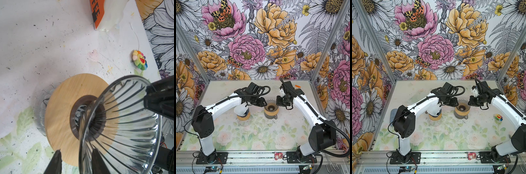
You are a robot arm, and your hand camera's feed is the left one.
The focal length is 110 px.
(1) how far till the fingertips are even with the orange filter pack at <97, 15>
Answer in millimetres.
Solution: about 279 millimetres
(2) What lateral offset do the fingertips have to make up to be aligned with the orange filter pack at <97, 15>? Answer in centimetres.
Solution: right 5.7 centimetres
